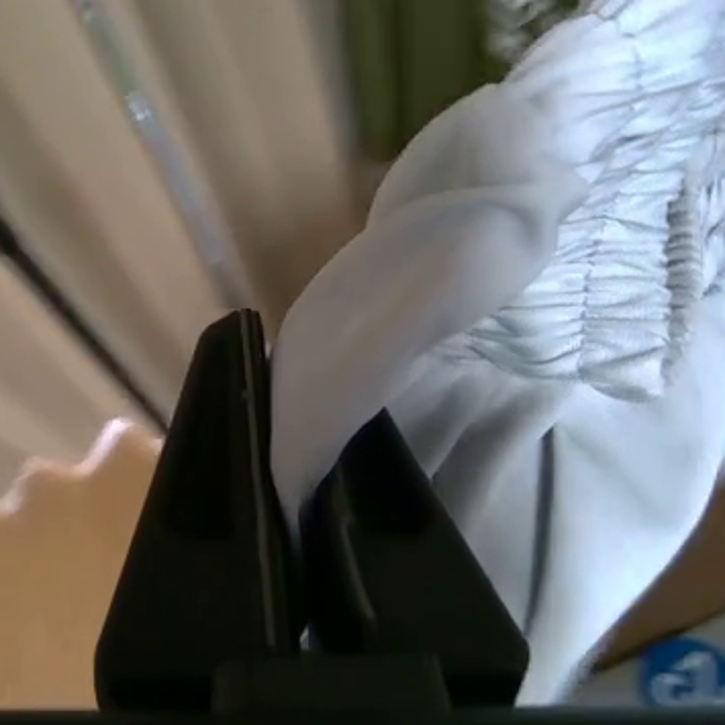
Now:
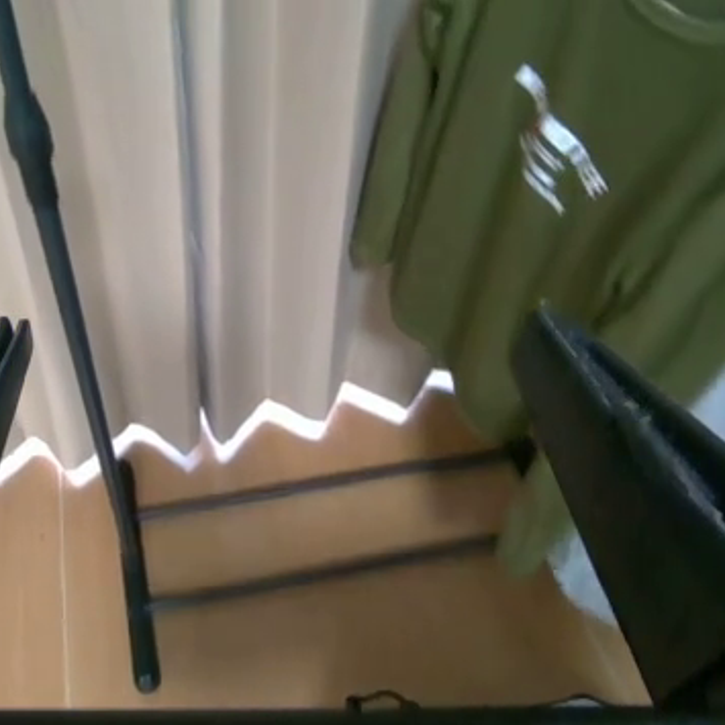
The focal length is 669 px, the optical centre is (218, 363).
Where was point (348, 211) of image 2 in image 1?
[332, 120]
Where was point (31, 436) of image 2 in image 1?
[110, 419]
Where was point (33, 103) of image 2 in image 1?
out of view
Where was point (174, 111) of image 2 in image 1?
[114, 91]
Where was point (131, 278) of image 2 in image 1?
[143, 255]
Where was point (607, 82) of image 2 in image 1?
out of view
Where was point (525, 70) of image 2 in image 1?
out of view
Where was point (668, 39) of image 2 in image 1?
out of view
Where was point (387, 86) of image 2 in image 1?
out of view
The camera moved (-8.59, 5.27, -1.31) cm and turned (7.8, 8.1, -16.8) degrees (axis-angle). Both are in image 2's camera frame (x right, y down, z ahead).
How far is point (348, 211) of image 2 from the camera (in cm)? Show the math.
Same point in image 1: (332, 120)
Lens distortion: small
With the camera's turn undone = (332, 120) rotated by (-7.8, -8.1, 16.8) degrees = (284, 248)
Shift in x = 284 - 348 = -64 px
Pixels from centre = 284 - 218 = 66 px
Depth = (focal length * move right - pixels from centre * move ahead) / shift = (669 * (-8.59) - 66 * (-1.31)) / (-64) = (-5746.71 - (-86.46)) / (-64) = -5660.25 / (-64) = 88.4 cm
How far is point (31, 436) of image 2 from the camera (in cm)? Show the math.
Same point in image 1: (110, 419)
Lens distortion: small
With the camera's turn undone = (110, 419) rotated by (-7.8, -8.1, 16.8) degrees = (-18, 465)
Shift in x = -18 - 31 = -49 px
Pixels from centre = -18 - 218 = -236 px
Depth = (focal length * move right - pixels from centre * move ahead) / shift = (669 * (-8.59) - (-236) * (-1.31)) / (-49) = (-5746.71 - 309.16) / (-49) = -6055.87 / (-49) = 123.6 cm
